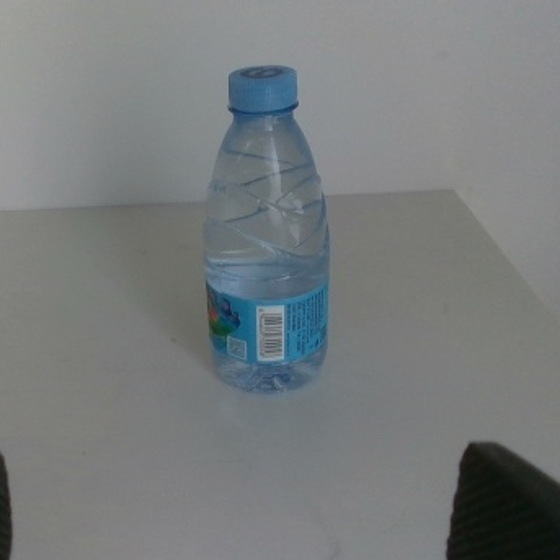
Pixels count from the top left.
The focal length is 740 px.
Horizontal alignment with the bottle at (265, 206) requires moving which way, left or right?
Right.
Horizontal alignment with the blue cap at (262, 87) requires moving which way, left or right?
Right.
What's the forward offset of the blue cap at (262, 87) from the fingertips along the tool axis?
9.2 in.
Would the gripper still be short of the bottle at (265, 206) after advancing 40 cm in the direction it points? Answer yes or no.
No.
